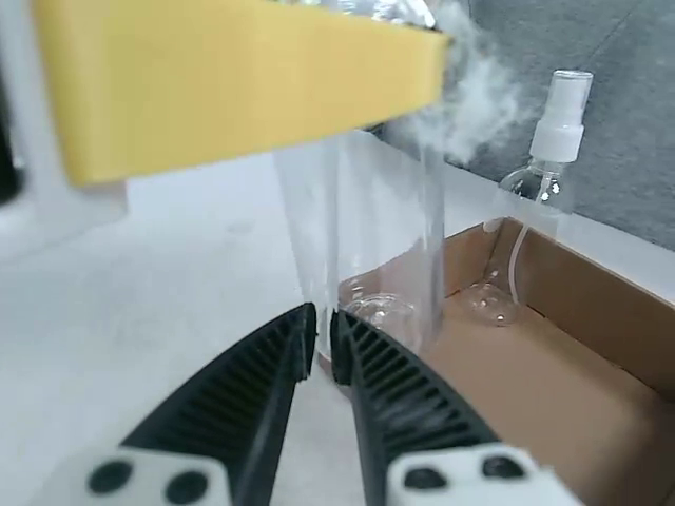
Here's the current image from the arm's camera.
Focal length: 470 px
<question>Find the depth of pixel x=566, y=456. No need to be exact. Say it as you would aloud.</question>
<answer>two hundred forty-four millimetres</answer>
<question>Pixel x=112, y=228 is how far from the camera? No need to be exact. Say it as you would aloud.</question>
<answer>three hundred thirty-nine millimetres</answer>
<question>How distant is pixel x=447, y=420 from pixel x=304, y=458? No need to be exact. Say it as you would aloud.</question>
<answer>one hundred forty-six millimetres</answer>
<question>How far from the camera would you say pixel x=224, y=300 is? No need to be exact. Say it as you would aloud.</question>
<answer>two hundred ninety-one millimetres</answer>
<question>Please report the distance between the lens and pixel x=233, y=277. No need to be exact. Say it as you would aloud.</question>
<answer>three hundred eleven millimetres</answer>
<question>is the camera less than 120 millimetres away from pixel x=304, y=458
Answer yes or no.</question>
<answer>no</answer>
<question>Give the depth of pixel x=212, y=294 relative to the camera. No need to be exact. Say it as you would aloud.</question>
<answer>two hundred ninety-five millimetres</answer>
